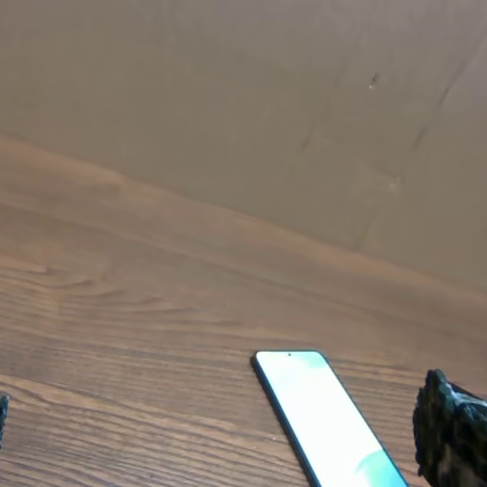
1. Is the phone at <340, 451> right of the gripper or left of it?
It's right for the phone at <340, 451>.
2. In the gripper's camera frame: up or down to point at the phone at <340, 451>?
Nudge it down.
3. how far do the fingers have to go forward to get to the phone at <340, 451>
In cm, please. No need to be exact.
15 cm forward.
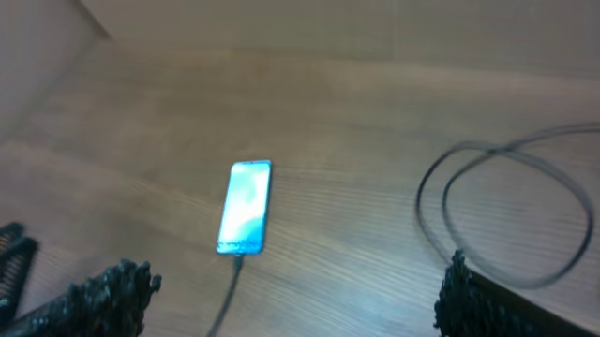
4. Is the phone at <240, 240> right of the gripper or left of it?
It's left for the phone at <240, 240>.
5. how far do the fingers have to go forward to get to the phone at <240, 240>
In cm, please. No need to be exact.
31 cm forward.
